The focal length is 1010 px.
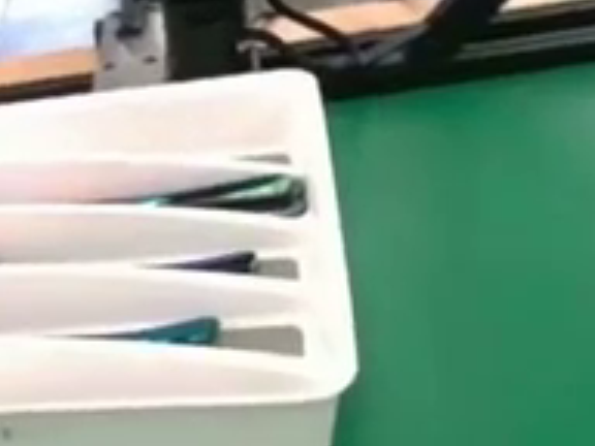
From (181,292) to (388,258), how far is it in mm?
115

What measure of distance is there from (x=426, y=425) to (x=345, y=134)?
276 millimetres

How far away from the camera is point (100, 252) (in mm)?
531

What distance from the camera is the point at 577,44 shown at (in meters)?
0.726

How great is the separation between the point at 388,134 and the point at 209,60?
0.437 feet

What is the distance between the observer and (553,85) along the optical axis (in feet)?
2.313

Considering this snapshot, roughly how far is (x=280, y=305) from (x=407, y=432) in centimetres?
8.9

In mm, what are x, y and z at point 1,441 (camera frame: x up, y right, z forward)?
(-89, -120, 393)

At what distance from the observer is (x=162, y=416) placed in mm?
389

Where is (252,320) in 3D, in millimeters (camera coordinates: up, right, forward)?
(-46, -22, 482)

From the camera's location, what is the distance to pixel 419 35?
71.5 cm

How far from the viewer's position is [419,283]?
526 mm

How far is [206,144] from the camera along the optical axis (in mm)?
627

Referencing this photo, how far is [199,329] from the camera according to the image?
0.476 metres

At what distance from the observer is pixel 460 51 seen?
2.387 ft

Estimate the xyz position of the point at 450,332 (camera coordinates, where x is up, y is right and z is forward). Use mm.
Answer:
(-52, 67, 489)
